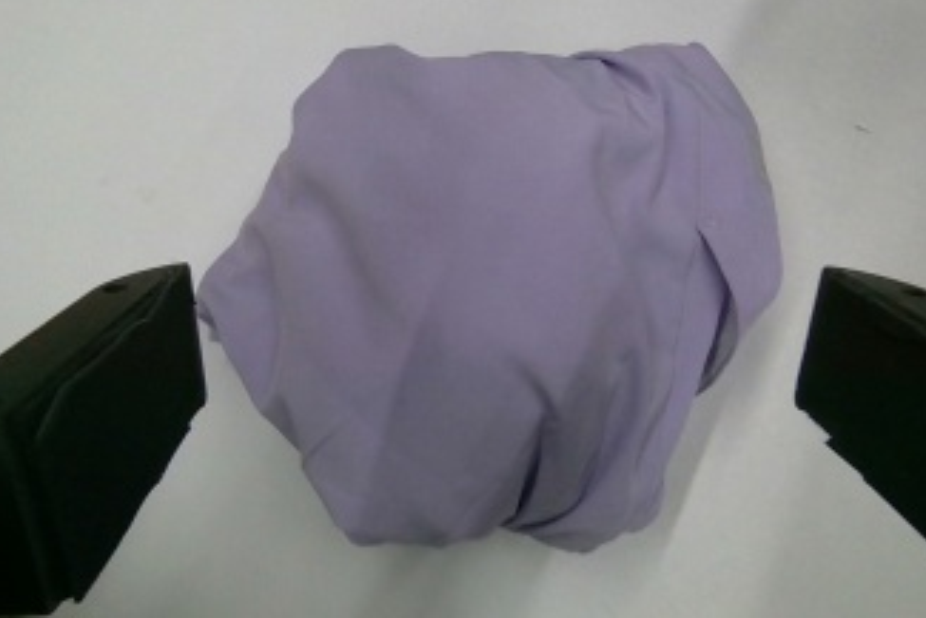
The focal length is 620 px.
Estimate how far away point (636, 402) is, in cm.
15.3
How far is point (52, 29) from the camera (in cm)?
26.5
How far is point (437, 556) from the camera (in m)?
0.190
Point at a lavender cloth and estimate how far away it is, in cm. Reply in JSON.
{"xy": [491, 283], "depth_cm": 14.2}
